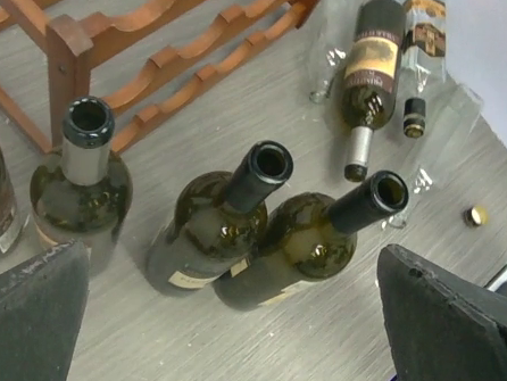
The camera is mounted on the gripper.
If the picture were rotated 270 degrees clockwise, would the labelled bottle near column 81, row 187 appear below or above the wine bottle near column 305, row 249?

Below.

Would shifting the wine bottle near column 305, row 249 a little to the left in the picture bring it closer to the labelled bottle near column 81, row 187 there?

Yes.

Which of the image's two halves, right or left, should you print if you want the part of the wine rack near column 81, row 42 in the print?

Left.

